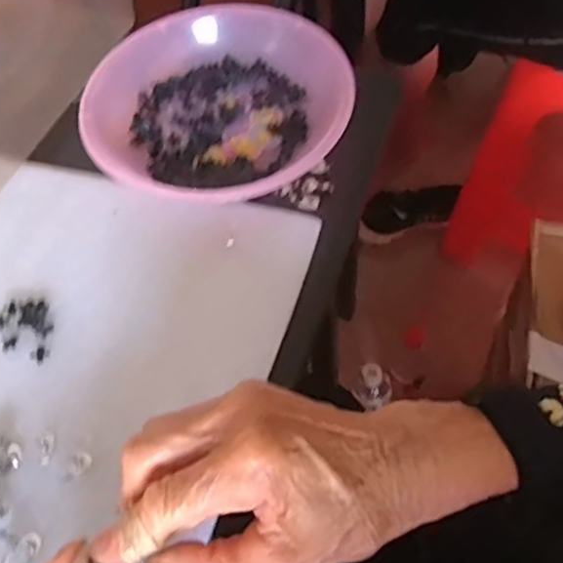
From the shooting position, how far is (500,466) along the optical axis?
0.28 metres

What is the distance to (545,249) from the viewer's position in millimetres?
713

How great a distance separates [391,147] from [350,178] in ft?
0.37

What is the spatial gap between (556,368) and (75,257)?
47.1 centimetres

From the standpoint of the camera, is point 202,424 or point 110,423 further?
point 110,423

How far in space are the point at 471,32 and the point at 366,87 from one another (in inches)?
11.41

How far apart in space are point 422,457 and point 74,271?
242mm

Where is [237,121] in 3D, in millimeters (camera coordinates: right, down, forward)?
(-33, -121, 466)

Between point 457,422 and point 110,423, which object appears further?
point 110,423

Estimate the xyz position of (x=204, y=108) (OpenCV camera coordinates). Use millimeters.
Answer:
(-60, -133, 475)

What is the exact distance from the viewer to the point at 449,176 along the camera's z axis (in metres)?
1.36

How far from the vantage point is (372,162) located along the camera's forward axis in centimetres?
123.3

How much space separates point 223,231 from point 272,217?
0.03 metres

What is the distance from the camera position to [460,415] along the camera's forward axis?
0.980ft

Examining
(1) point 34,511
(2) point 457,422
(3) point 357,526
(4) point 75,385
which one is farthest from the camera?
(4) point 75,385

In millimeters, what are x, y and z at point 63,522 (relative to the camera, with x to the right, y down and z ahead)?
(-110, 120, 323)

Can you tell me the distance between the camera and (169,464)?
26.6cm

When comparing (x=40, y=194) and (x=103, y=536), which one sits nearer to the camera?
(x=103, y=536)

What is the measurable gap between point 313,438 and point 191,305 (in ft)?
0.49

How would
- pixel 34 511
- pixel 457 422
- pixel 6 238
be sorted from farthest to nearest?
pixel 6 238
pixel 34 511
pixel 457 422

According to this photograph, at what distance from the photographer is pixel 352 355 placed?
3.756 feet

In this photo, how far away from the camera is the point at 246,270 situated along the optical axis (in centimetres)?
40.3

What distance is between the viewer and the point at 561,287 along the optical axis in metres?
0.68
